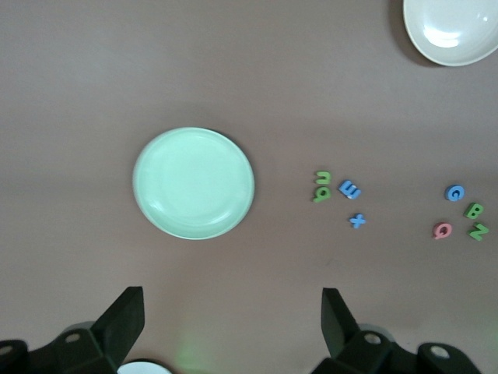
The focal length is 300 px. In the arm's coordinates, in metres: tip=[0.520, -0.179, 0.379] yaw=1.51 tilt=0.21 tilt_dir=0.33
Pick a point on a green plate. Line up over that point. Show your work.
Green plate: at (192, 175)
Going straight down, the gripper lands at: (228, 166)
Offset right in the image ≈ -0.063 m
Offset up in the image ≈ -0.015 m
Image right, in the arm's axes = (cos(yaw), sin(yaw)) = (cos(1.51), sin(1.51)) = (0.061, 0.998)
Image up, in the arm's axes = (-sin(yaw), cos(yaw)) = (-0.998, 0.061)
Move = offset right · image right + offset up · image up = -0.063 · (0.061, 0.998) + (-0.015) · (-0.998, 0.061) = (0.011, -0.064) m
New position = tip + move = (0.520, -0.179) + (0.011, -0.064) = (0.531, -0.243) m
Distance to move = √(0.011² + (-0.064)²) = 0.065 m
Already lined up (within 0.02 m)? 0.065 ≥ 0.02, so no
